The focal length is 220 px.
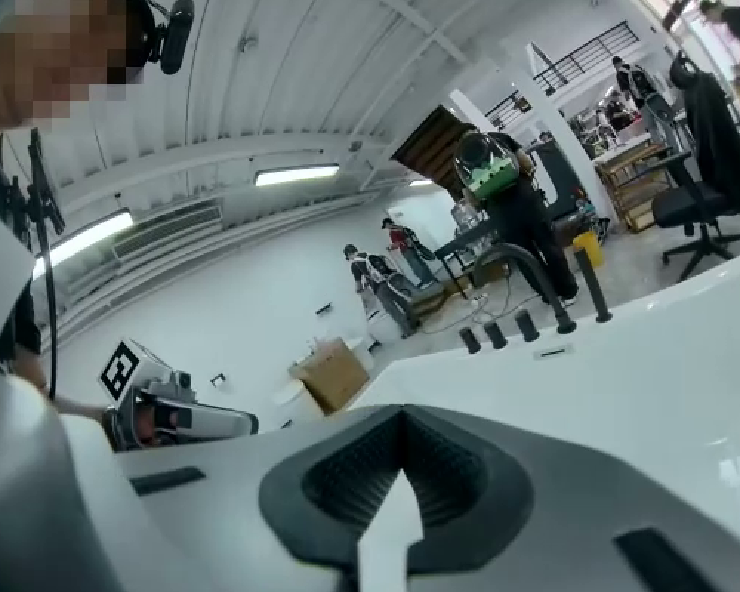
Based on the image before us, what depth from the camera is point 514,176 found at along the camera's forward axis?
0.810 metres

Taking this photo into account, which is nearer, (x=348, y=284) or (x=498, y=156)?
(x=498, y=156)

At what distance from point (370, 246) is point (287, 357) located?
77.01 inches

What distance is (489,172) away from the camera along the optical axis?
829mm

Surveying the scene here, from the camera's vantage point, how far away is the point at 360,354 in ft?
7.191

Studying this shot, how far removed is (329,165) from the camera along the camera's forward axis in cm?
197.4

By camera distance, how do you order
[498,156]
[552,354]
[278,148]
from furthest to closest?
[278,148], [498,156], [552,354]

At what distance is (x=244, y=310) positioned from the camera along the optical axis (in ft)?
7.414

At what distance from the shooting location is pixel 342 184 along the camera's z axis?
2.898m

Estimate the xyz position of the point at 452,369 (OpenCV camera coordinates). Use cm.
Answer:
(21.1, 19.3, 53.7)

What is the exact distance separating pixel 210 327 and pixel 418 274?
8.502 ft

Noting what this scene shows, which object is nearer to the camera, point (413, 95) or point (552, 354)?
point (552, 354)

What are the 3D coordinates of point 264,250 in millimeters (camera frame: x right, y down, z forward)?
(-1259, -530, 2549)

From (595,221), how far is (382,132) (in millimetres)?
2323

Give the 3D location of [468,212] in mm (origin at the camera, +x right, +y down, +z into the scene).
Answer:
(1321, -1160, 2746)

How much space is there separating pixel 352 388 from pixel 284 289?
1.364 metres

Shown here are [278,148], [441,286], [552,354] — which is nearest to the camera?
[552,354]

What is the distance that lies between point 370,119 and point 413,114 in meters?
0.449

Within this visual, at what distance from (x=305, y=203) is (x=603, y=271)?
3.171 meters

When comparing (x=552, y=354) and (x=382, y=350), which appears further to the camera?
(x=382, y=350)

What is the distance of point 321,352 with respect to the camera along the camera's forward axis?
6.230ft

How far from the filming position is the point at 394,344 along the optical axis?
8.209 feet

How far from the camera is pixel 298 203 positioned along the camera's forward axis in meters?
2.721
